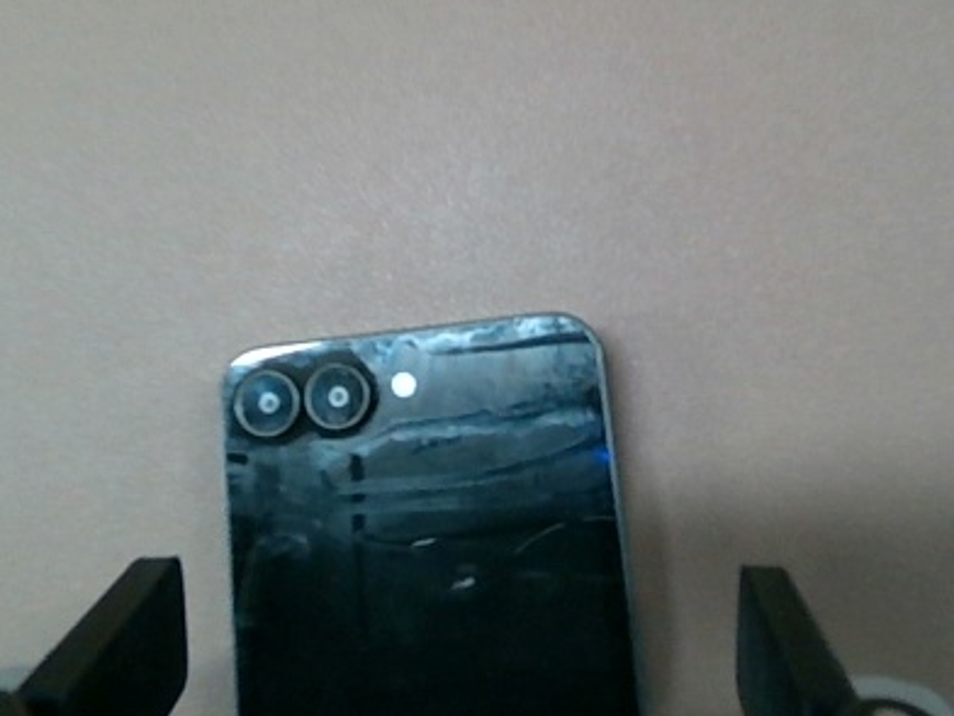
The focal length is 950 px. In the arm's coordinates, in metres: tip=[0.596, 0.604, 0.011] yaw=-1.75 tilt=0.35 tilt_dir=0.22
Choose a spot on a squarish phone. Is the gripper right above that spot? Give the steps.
Squarish phone: pixel (429, 571)
Going straight down, the gripper lands at: (469, 587)
Gap right in the picture: about -0.007 m
Gap up in the picture: about 0.003 m
Picture right, in the arm's axes = (cos(yaw), sin(yaw)) = (cos(-1.75), sin(-1.75)) = (-0.178, -0.984)
Picture up, in the arm's axes = (-sin(yaw), cos(yaw)) = (0.984, -0.178)
Move = gap right * picture right + gap up * picture up = -0.007 * (-0.178, -0.984) + 0.003 * (0.984, -0.178) = (0.004, 0.006) m
New position = tip + move = (0.596, 0.604) + (0.004, 0.006) = (0.600, 0.610) m
Distance to move = sqrt(0.004^2 + 0.006^2) = 0.007 m
Lined up (within 0.02 m)? 0.007 < 0.02, so yes
